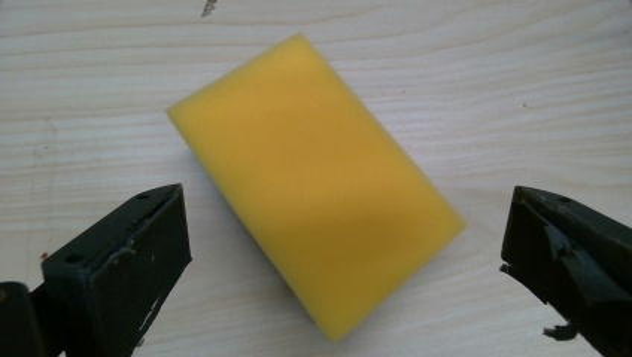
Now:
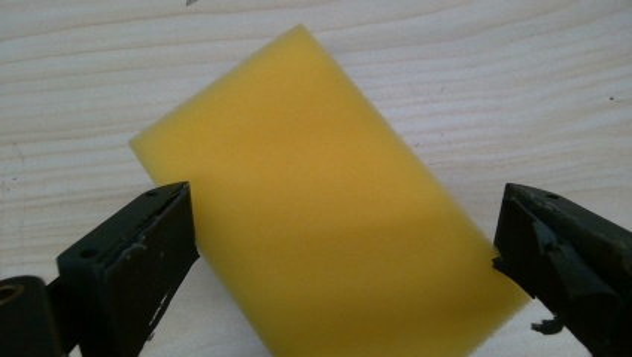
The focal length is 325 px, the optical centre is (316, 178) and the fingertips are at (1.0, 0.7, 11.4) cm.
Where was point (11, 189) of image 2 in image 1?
[42, 156]
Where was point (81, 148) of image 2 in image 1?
[107, 124]
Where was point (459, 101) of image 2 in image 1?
[416, 102]
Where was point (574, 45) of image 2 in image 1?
[498, 65]
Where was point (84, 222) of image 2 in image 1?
[108, 185]
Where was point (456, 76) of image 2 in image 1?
[414, 83]
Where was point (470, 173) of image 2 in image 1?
[424, 155]
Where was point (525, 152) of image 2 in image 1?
[464, 141]
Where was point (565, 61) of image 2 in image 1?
[492, 77]
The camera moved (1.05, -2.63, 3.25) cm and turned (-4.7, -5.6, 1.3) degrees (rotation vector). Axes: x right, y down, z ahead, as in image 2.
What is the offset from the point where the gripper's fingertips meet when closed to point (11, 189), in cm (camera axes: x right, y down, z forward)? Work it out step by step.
In image 1: (42, 156)
Lens distortion: small
Without the rotation = (42, 156) rotated by (4.7, 5.6, -1.3) degrees = (90, 137)
Shift in x = 90 − 11 = 79 px
Pixels from centre = 90 − 316 = -226 px
Depth = (focal length × move right − pixels from centre × move ahead) / shift = (325 × 1.05 − (-226) × 3.25) / 79 = (341.25 − (-734.5)) / 79 = 1075.75 / 79 = 13.6 cm
Right of the camera = (x − centre x) × depth / focal length = (11 − 316) × 13.6 / 325 = -12.8 cm
Down from the camera = (y − centre y) × depth / focal length = (189 − 178) × 13.6 / 325 = 0.5 cm
Offset = (right, down, depth) − fingertips = (-12.8, 0.5, 13.6) − (1.0, 0.7, 11.4) = (-13.8, -0.2, 2.2) cm
Between the fingers? no
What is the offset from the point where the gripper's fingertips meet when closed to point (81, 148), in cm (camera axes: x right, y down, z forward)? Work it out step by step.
In image 1: (107, 124)
Lens distortion: small
Without the rotation = (107, 124) rotated by (4.7, 5.6, -1.3) degrees = (145, 104)
Shift in x = 145 − 81 = 64 px
Pixels from centre = 145 − 316 = -171 px
Depth = (focal length × move right − pixels from centre × move ahead) / shift = (325 × 1.05 − (-171) × 3.25) / 64 = (341.25 − (-555.75)) / 64 = 897 / 64 = 14.0 cm
Right of the camera = (x − centre x) × depth / focal length = (81 − 316) × 14.0 / 325 = -10.1 cm
Down from the camera = (y − centre y) × depth / focal length = (148 − 178) × 14.0 / 325 = -1.3 cm
Offset = (right, down, depth) − fingertips = (-10.1, -1.3, 14.0) − (1.0, 0.7, 11.4) = (-11.1, -2.0, 2.6) cm
Between the fingers? no
